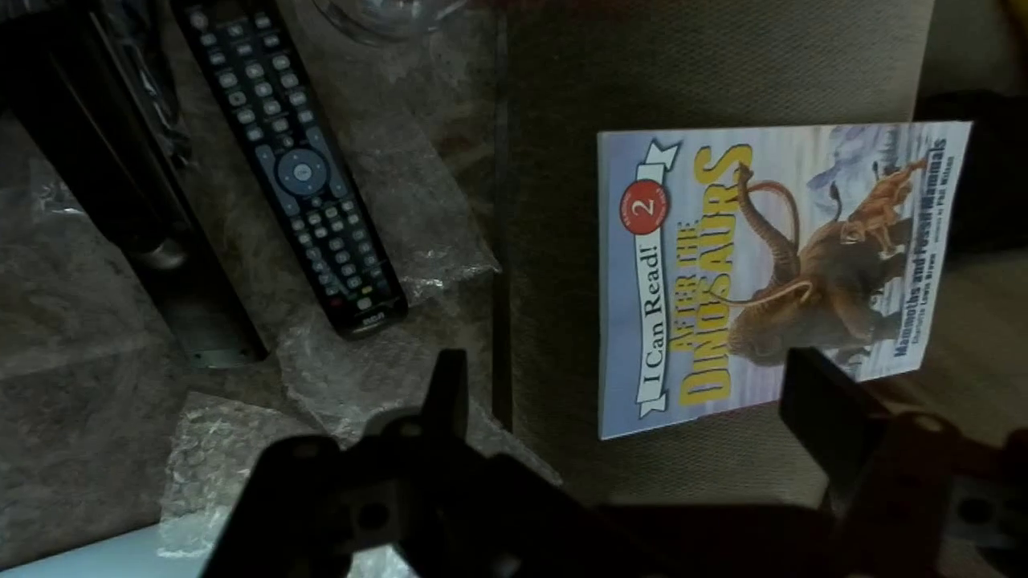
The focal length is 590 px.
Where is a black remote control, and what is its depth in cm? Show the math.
Position in the image: (234, 29)
Edge pixels: (255, 174), (333, 136)
Size in pixels = √((333 - 255)² + (174 - 136)²) = 87 px
Physical size ≈ 4.7 cm
Depth = focal length · physical size / size in pixels = 590 · 4.7 / 87 = 31.9 cm
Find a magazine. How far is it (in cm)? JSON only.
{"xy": [773, 225], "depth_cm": 30.1}
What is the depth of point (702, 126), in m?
0.287
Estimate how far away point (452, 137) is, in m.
0.379
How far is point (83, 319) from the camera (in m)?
0.333
